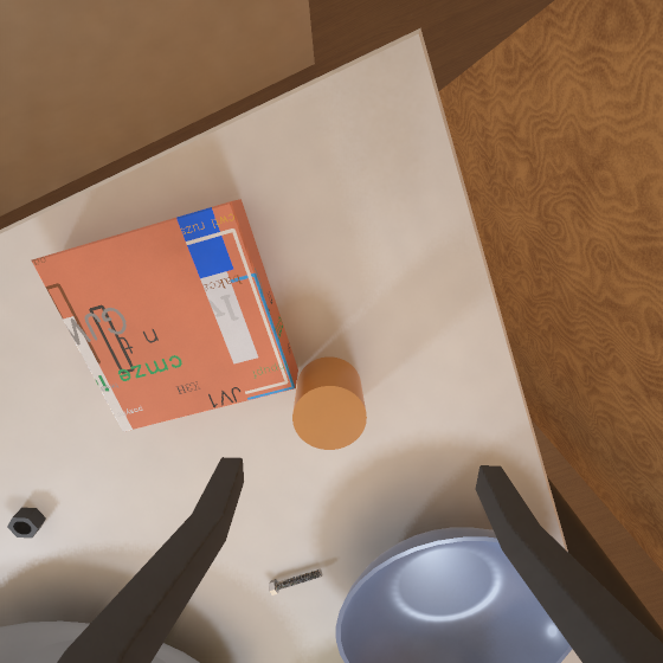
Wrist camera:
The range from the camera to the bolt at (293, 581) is 27.2 centimeters.
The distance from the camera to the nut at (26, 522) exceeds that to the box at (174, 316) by 6.0 centimeters.
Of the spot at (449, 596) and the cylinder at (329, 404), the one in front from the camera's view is the cylinder at (329, 404).
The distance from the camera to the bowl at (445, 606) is 28.5 centimeters.
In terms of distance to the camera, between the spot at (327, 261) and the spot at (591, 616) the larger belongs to the spot at (327, 261).
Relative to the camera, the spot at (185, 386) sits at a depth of 20.0 centimeters.
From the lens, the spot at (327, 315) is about 21.3 centimeters away.
